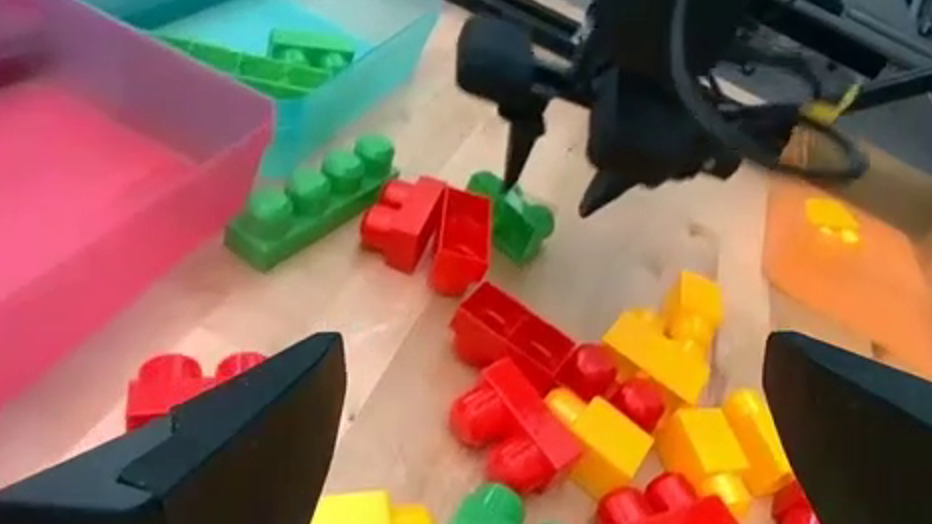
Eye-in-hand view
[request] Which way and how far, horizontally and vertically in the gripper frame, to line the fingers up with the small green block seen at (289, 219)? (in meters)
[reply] 0.128 left, 0.050 down
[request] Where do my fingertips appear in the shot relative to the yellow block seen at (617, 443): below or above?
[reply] above
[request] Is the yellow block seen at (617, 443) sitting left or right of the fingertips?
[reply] right
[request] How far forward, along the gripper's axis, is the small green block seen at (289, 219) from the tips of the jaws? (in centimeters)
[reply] 26.1
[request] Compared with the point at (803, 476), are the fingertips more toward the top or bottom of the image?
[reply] top
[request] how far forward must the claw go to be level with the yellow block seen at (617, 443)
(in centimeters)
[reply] 18.5
